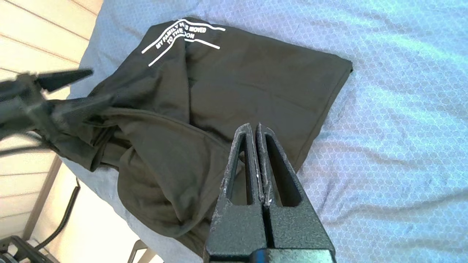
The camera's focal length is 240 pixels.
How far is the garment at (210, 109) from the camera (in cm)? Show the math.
Actual size ≈ 33.3 cm
Edge pixels: (128, 209), (269, 38)
Size in the image = √((269 − 128)² + (209 − 38)²) = 222 px
Depth = focal length × actual size / size in the image = 240 × 33.3 / 222 = 36.0 cm
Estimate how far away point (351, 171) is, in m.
0.275
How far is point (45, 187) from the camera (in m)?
1.338
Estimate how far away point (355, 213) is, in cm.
26.9
